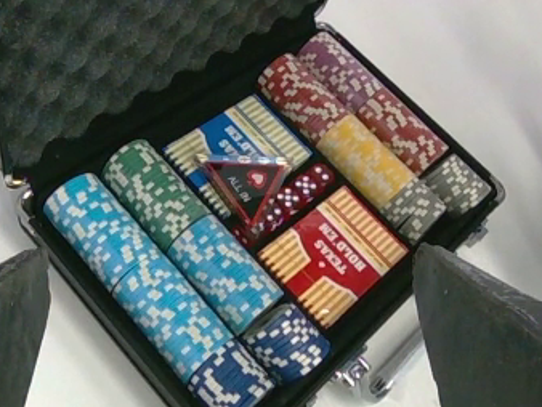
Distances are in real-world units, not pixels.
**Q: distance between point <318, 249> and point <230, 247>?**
approx. 2.7 inches

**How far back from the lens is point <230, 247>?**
approx. 15.0 inches

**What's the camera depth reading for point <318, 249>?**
approx. 16.6 inches

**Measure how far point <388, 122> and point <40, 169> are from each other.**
approx. 9.9 inches

